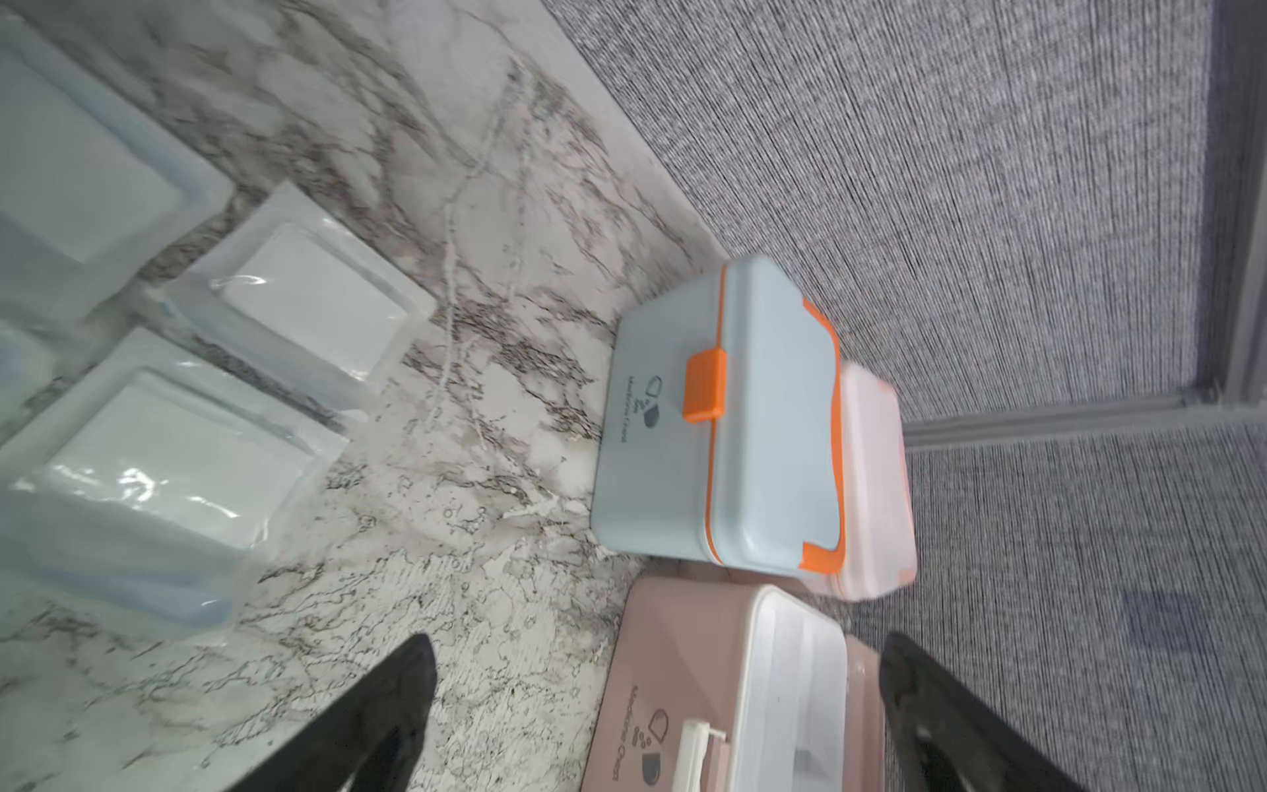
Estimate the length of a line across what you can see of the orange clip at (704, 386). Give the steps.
True span: about 4.7 cm
Edges: (703, 421), (707, 350)
Apparent span = sqrt((707 - 703)^2 + (421 - 350)^2) = 71 px
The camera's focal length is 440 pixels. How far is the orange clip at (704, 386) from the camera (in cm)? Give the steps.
Depth = focal length * true span / apparent span = 440 * 4.7 / 71 = 29.1 cm
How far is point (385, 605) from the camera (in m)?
0.26
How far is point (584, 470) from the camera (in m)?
0.37
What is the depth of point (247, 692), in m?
0.21
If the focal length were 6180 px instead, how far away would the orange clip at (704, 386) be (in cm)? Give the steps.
Depth = focal length * true span / apparent span = 6180 * 4.7 / 71 = 409.1 cm
